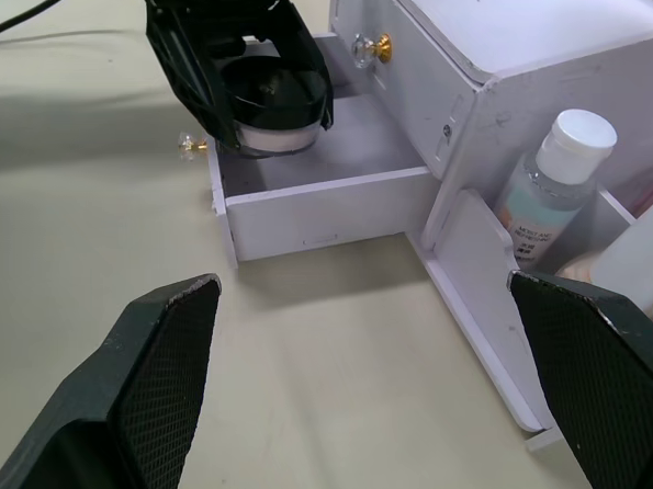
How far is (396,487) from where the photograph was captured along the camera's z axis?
18.1cm

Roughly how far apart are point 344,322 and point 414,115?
112 mm

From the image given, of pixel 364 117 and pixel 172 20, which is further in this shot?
pixel 364 117

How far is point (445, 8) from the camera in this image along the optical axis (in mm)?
197

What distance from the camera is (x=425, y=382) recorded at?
210mm

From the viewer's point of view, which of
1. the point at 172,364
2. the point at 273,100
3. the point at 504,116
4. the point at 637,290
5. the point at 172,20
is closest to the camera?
the point at 172,364

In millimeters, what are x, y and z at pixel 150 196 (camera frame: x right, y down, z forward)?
(-108, -29, 265)

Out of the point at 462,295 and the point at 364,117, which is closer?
the point at 462,295

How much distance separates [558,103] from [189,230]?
0.650ft

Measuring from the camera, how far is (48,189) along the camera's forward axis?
263 millimetres

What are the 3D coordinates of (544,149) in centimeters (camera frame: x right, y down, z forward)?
(8.5, -3.7, 16.7)

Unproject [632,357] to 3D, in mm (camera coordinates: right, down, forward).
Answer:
(45, 17, 63)

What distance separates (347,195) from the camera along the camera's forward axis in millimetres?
211

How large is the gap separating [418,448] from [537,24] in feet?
0.65

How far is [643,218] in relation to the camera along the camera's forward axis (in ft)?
0.47

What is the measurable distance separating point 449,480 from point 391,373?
5.2 centimetres

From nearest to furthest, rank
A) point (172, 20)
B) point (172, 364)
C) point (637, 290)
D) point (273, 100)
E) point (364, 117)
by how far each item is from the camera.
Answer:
point (172, 364) → point (637, 290) → point (172, 20) → point (273, 100) → point (364, 117)

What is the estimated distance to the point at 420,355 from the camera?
0.717 ft

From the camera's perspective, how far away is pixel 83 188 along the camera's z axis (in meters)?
0.27

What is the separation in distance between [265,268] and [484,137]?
13.1 centimetres

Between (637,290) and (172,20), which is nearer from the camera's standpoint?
(637,290)

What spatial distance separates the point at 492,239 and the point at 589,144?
5.7 cm

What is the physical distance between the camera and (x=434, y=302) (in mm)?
239
